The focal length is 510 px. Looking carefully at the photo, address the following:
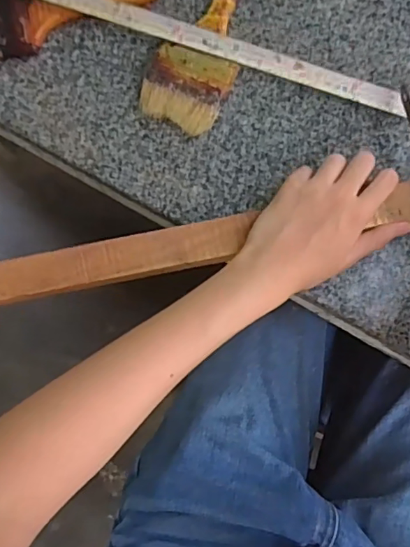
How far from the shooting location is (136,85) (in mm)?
474

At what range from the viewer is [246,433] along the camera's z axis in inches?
18.25

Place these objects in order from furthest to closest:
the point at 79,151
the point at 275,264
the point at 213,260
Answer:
the point at 79,151, the point at 213,260, the point at 275,264

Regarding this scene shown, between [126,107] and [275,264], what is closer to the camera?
[275,264]

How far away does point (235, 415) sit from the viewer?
0.474m

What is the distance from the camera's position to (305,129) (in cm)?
45.2

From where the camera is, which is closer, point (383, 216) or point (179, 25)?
point (383, 216)

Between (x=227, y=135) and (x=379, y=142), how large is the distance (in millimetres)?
134

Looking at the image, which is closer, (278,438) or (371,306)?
(371,306)

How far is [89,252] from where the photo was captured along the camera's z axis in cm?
42.2

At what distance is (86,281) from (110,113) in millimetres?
157

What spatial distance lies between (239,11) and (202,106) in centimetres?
10.1

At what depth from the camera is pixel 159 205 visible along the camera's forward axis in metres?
0.453

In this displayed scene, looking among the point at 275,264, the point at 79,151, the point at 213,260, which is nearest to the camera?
the point at 275,264

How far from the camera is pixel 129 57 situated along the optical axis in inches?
18.89

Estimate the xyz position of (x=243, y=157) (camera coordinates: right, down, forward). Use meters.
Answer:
(0.035, -0.102, 0.454)

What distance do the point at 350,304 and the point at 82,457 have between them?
0.802 feet

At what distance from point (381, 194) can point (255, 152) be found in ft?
0.397

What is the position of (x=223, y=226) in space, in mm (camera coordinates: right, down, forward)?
(15, -38, 413)

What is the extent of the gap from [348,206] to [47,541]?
0.951m

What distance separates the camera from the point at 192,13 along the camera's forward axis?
1.577 feet

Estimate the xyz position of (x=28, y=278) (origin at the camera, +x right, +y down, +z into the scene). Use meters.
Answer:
(-0.142, 0.005, 0.427)

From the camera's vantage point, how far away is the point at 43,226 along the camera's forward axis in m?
1.204
